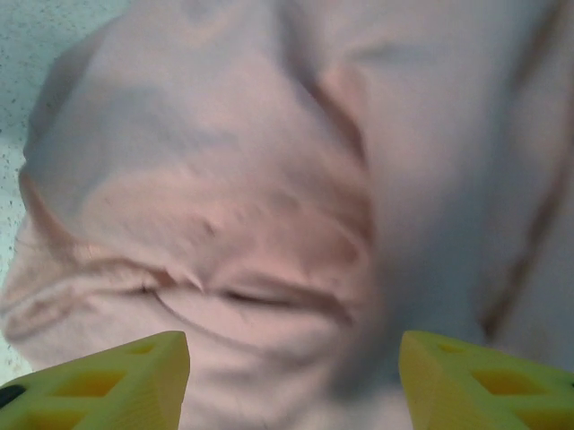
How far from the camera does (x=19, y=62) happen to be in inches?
11.43

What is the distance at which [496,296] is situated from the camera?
13.9cm

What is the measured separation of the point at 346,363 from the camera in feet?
0.49

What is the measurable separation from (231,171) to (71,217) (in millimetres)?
93

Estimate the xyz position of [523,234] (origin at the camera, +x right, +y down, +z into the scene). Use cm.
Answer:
(9.2, 0.6, 13.6)

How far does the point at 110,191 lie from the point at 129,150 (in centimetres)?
2.2

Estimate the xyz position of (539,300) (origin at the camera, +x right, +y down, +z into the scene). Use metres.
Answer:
(0.096, 0.031, 0.133)

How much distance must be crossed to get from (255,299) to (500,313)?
4.11 inches

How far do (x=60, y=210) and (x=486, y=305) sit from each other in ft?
0.69

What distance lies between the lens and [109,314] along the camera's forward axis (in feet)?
0.68

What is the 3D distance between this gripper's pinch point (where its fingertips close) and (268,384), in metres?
0.08

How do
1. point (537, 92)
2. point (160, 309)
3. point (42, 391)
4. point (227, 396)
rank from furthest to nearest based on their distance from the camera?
point (160, 309) > point (227, 396) > point (537, 92) > point (42, 391)

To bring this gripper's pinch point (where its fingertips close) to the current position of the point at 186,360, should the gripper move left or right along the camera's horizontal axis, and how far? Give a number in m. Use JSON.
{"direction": "left", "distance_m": 0.029}

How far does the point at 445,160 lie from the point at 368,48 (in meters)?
0.06

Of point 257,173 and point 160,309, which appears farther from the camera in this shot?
point 160,309

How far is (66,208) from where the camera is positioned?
0.602 ft

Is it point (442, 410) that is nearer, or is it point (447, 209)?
point (442, 410)

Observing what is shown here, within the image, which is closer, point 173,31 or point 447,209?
point 447,209

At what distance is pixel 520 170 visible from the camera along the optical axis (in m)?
0.14

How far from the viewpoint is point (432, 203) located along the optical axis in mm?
139

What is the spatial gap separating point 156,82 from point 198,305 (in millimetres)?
119

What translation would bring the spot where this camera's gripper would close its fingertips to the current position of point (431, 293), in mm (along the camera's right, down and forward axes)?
(56, -5, 47)

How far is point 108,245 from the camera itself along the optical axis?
17.8cm

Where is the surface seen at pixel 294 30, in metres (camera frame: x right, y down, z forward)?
(0.003, -0.088, 0.162)

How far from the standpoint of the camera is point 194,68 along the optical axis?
178 millimetres

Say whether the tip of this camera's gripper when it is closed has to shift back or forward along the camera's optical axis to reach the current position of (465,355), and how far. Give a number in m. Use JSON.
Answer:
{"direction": "back", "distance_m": 0.019}

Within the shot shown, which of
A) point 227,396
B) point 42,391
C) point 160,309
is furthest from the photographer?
point 160,309
